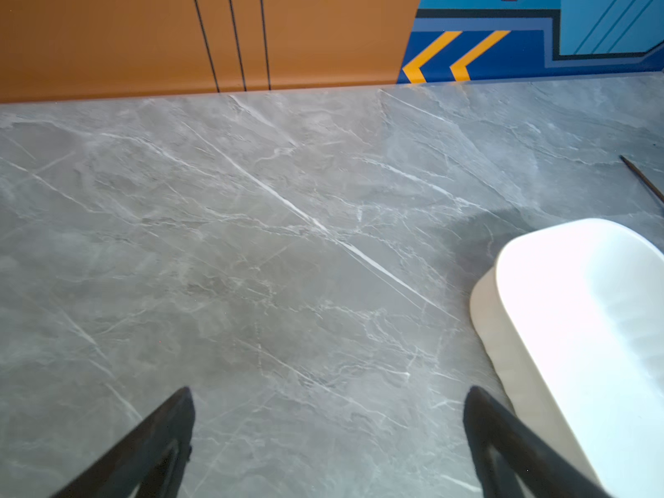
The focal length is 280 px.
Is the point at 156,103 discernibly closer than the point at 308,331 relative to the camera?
No

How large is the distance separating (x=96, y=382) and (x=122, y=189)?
178mm

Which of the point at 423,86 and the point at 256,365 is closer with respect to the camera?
the point at 256,365

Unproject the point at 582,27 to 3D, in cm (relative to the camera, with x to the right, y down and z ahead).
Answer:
(39.4, -32.5, 42.9)

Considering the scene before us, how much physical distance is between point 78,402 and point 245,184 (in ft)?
0.72

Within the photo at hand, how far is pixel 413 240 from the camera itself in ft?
0.98

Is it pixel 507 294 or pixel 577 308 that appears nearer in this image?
pixel 507 294

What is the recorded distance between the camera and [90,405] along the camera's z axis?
0.21 m

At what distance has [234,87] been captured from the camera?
40.1 centimetres

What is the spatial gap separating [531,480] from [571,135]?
1.656ft

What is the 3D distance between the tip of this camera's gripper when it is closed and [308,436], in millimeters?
144

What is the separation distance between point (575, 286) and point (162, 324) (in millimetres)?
404

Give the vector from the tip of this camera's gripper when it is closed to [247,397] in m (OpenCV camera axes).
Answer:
(-0.066, 0.058, 0.125)

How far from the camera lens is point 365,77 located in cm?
42.9

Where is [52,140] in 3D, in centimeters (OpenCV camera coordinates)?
(-31.3, -11.4, 31.4)

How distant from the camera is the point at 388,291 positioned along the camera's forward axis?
0.27m

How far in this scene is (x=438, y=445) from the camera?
21.6 cm

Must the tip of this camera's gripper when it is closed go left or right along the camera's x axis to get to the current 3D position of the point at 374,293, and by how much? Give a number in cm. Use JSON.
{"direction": "right", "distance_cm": 4.1}

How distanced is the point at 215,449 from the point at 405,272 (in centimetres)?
20.9

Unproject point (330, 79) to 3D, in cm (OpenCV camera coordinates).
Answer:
(-0.2, -24.2, 42.1)

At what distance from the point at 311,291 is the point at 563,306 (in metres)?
0.26

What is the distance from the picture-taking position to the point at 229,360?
0.23m

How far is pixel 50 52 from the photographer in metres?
0.32

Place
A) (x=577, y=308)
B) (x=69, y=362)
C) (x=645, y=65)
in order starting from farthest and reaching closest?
(x=645, y=65) > (x=577, y=308) > (x=69, y=362)

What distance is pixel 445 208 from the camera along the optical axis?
1.060ft

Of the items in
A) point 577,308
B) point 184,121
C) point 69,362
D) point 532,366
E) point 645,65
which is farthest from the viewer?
point 645,65

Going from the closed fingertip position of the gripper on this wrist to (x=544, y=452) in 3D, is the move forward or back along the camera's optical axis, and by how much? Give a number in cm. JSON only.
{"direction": "back", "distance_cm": 2.8}
